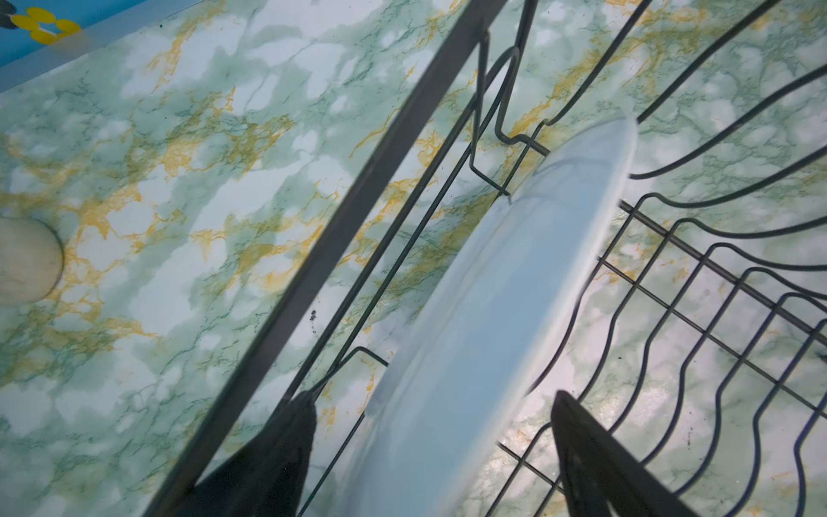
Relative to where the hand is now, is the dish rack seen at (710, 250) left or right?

Right

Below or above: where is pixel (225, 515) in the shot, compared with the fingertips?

Below

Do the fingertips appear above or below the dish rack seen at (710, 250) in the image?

Below

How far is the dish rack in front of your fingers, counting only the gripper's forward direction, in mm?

118 mm

